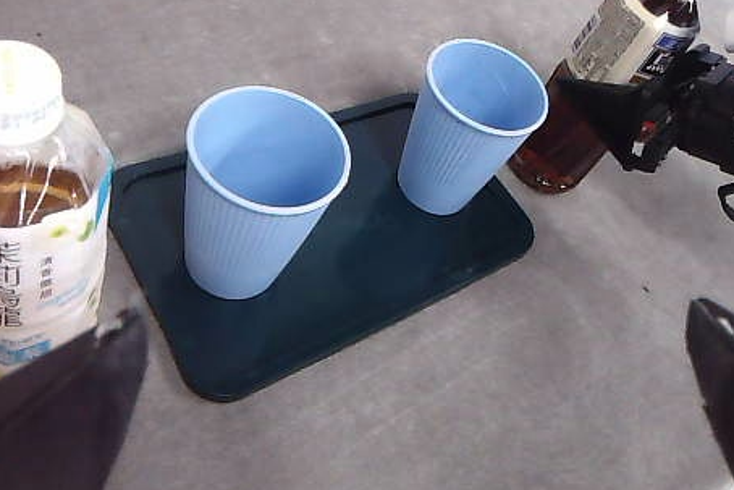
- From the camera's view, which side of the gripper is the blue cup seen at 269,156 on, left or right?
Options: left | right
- left
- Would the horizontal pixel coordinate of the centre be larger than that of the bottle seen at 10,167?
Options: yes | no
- yes
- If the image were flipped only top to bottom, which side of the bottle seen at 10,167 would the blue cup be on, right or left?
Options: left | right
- right
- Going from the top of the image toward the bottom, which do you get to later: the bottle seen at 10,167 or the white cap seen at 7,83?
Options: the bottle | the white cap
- the bottle
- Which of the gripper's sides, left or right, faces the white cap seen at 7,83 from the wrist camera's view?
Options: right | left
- left
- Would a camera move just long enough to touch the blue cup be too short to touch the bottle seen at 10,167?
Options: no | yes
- no
